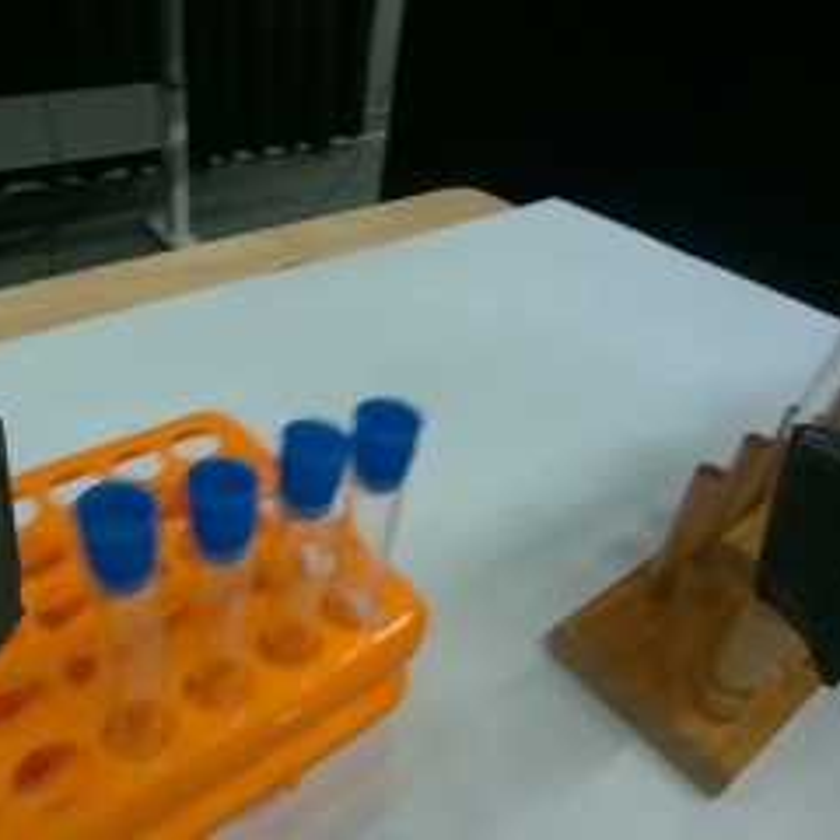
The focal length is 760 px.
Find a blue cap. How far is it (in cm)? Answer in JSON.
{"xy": [218, 481], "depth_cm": 15.8}
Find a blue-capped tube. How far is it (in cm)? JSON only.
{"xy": [383, 439], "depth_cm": 17.3}
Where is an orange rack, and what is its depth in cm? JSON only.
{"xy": [22, 775], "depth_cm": 17.7}
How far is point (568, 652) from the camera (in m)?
0.263
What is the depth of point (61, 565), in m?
0.233
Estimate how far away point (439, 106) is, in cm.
141.0
